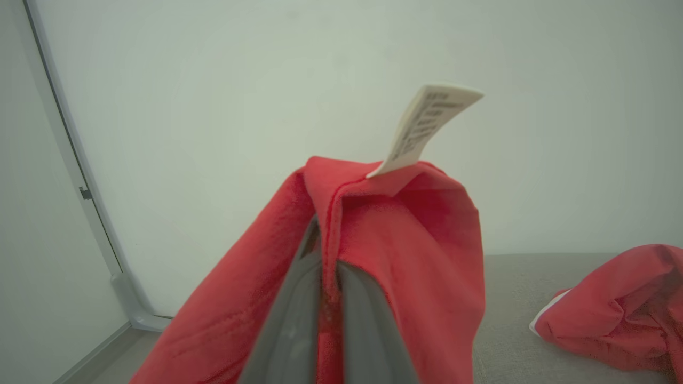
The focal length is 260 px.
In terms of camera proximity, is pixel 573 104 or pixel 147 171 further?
pixel 147 171

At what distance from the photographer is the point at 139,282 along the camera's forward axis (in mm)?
841

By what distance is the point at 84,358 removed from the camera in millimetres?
691

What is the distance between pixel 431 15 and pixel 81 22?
2.491 ft

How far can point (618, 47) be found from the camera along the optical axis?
0.386 meters

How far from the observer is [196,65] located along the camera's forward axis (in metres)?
0.541

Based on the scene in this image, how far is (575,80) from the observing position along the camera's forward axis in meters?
0.420

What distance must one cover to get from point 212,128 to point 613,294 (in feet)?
2.317

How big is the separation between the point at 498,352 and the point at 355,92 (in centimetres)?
47.3

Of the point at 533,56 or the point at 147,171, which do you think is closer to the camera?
the point at 533,56

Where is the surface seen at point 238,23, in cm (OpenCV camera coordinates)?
(-19.9, -36.4, 49.2)

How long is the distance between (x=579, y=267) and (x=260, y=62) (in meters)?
0.682

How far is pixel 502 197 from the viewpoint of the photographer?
0.519 m

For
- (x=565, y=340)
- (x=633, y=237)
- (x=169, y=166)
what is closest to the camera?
(x=565, y=340)

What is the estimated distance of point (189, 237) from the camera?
726 mm

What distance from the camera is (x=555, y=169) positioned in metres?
0.480

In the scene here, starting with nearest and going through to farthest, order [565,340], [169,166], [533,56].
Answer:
[565,340]
[533,56]
[169,166]

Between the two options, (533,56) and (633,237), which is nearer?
(533,56)

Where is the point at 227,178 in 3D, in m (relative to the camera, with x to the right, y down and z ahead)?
(-0.278, -0.083, 0.633)

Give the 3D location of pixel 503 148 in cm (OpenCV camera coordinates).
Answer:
(30.3, -12.0, 48.5)

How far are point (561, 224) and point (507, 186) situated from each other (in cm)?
13.9

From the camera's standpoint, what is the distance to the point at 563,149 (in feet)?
1.524

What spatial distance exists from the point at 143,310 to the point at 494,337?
100.9 cm
